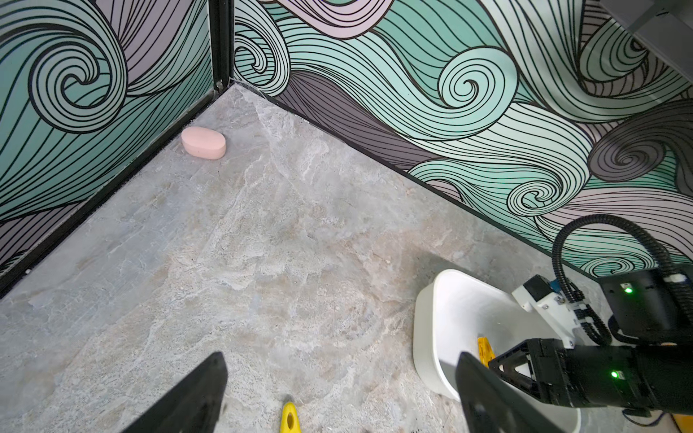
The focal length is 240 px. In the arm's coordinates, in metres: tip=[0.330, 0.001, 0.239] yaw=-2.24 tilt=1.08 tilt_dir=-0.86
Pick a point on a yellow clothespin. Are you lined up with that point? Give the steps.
Yellow clothespin: at (289, 417)
Going straight down, the gripper lands at: (271, 380)
Gap right in the image ≈ 0.024 m
Gap up in the image ≈ -0.032 m
Image right, in the arm's axes = (cos(yaw), sin(yaw)) = (cos(-2.24), sin(-2.24)) = (-0.620, -0.784)
Image up, in the arm's axes = (-sin(yaw), cos(yaw)) = (0.784, -0.620)
Move = gap right × image right + gap up × image up = 0.024 × (-0.620, -0.784) + (-0.032) × (0.784, -0.620) = (-0.040, 0.001) m
Goal = tip + move = (0.330, 0.001) + (-0.040, 0.001) = (0.290, 0.002) m
Length of the move = √((-0.040)² + 0.001²) = 0.040 m
Lined up (within 0.02 m)? 0.040 ≥ 0.02, so no
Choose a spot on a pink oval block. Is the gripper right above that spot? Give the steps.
Pink oval block: at (203, 142)
Going straight down, the gripper lands at: (271, 380)
Gap right in the image ≈ -0.148 m
Gap up in the image ≈ 0.284 m
Image right, in the arm's axes = (cos(yaw), sin(yaw)) = (cos(-2.24), sin(-2.24)) = (-0.620, -0.784)
Image up, in the arm's axes = (-sin(yaw), cos(yaw)) = (0.784, -0.620)
Move = gap right × image right + gap up × image up = -0.148 × (-0.620, -0.784) + 0.284 × (0.784, -0.620) = (0.314, -0.060) m
Goal = tip + move = (0.330, 0.001) + (0.314, -0.060) = (0.644, -0.059) m
Length of the move = √(0.314² + (-0.060)²) = 0.320 m
Lined up (within 0.02 m)? 0.320 ≥ 0.02, so no
